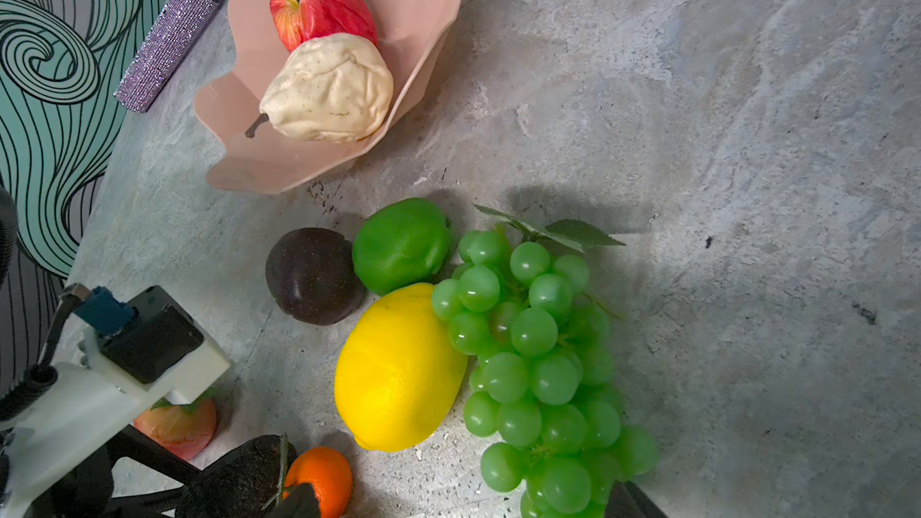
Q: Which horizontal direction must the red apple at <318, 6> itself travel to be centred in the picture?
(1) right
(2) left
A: 1
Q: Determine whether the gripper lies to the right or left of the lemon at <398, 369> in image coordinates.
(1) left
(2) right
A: 2
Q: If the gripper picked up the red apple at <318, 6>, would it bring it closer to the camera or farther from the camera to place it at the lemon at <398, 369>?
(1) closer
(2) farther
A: 1
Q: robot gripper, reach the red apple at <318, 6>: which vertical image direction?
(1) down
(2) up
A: 2
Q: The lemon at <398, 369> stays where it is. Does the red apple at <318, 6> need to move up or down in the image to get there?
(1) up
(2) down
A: 2
